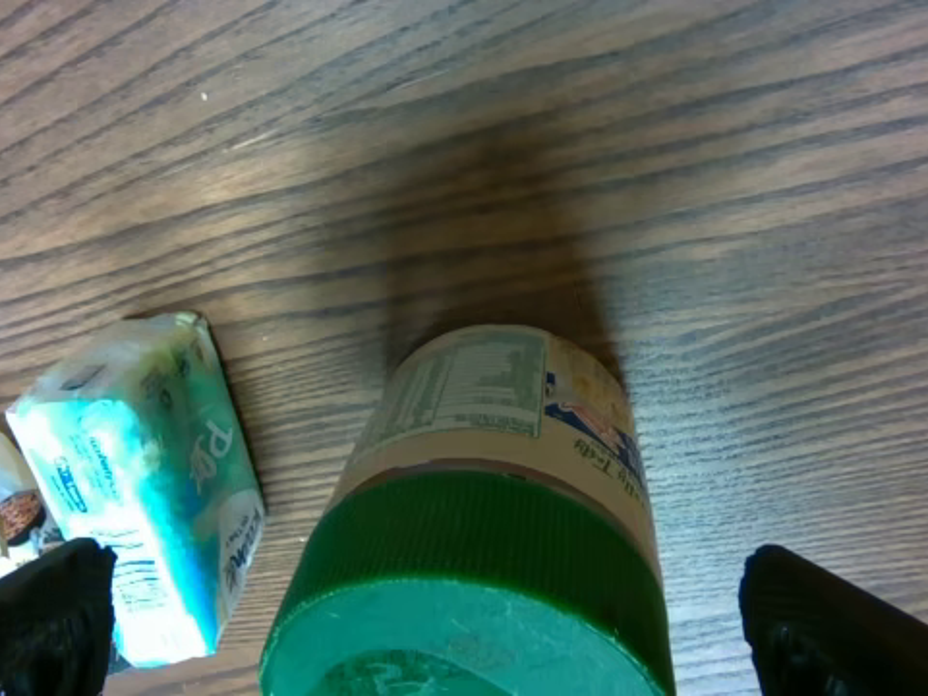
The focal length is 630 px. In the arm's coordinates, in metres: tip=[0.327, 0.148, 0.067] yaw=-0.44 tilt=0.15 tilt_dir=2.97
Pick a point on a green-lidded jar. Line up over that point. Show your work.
Green-lidded jar: at (476, 588)
Spot straight below the gripper: (441, 574)
Gap right in the image ≈ 0.006 m
Gap up in the image ≈ 0.011 m (measured parallel to the ground, though from here the point appears below the landing spot)
Image right, in the arm's axes = (cos(yaw), sin(yaw)) = (cos(-0.44), sin(-0.44)) = (0.905, -0.426)
Image up, in the arm's axes = (-sin(yaw), cos(yaw)) = (0.426, 0.905)
Move = gap right × image right + gap up × image up = 0.006 × (0.905, -0.426) + 0.011 × (0.426, 0.905) = (0.010, 0.007) m
New position = tip + move = (0.327, 0.148) + (0.010, 0.007) = (0.337, 0.155) m
Length of the move = √(0.010² + 0.007²) = 0.012 m
Lined up before the move (within 0.02 m)? 0.012 < 0.02, so yes
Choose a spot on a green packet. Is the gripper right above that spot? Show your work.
Green packet: at (124, 418)
Spot straight below the gripper: (441, 574)
Gap right in the image ≈ -0.072 m
Gap up in the image ≈ 0.002 m
Image right, in the arm's axes = (cos(yaw), sin(yaw)) = (cos(-0.44), sin(-0.44)) = (0.905, -0.426)
Image up, in the arm's axes = (-sin(yaw), cos(yaw)) = (0.426, 0.905)
Move = gap right × image right + gap up × image up = -0.072 × (0.905, -0.426) + 0.002 × (0.426, 0.905) = (-0.064, 0.032) m
New position = tip + move = (0.327, 0.148) + (-0.064, 0.032) = (0.263, 0.180) m
Length of the move = √((-0.064)² + 0.032²) = 0.072 m
Lined up (within 0.02 m)? 0.072 ≥ 0.02, so no
